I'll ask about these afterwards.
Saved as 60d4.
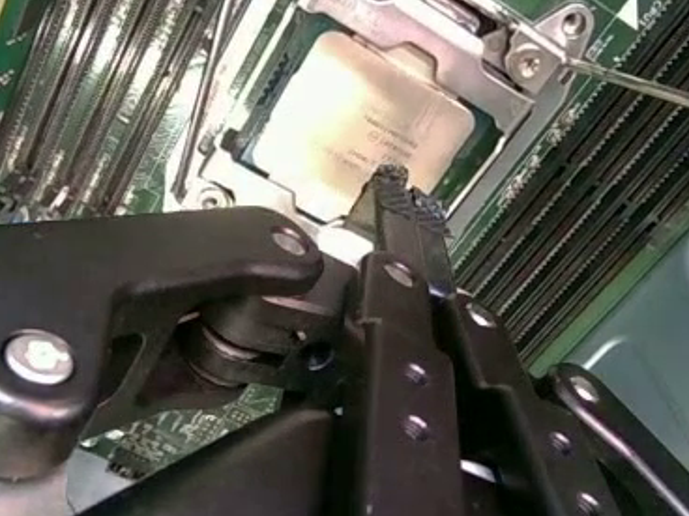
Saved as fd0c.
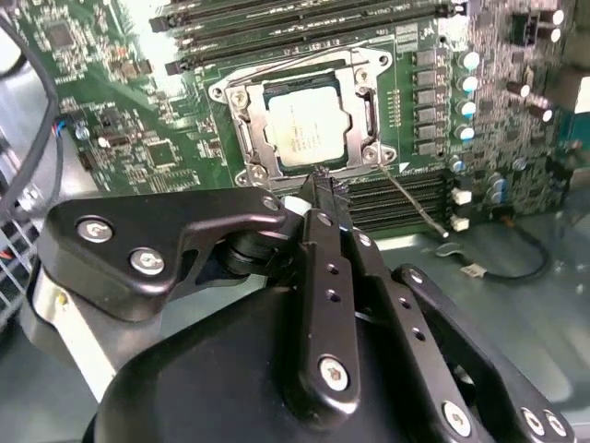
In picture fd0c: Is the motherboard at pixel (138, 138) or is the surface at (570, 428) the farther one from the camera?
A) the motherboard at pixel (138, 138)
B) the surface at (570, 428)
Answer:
A
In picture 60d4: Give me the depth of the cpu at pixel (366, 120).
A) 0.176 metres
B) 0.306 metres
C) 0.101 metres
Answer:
A
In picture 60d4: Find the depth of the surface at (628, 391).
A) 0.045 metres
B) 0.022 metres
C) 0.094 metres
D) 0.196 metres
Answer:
D
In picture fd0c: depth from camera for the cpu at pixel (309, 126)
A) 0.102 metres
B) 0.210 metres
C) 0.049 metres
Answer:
B
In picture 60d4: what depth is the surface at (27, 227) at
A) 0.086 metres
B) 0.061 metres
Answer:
A
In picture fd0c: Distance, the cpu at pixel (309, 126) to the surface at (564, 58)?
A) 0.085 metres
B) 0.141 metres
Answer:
B
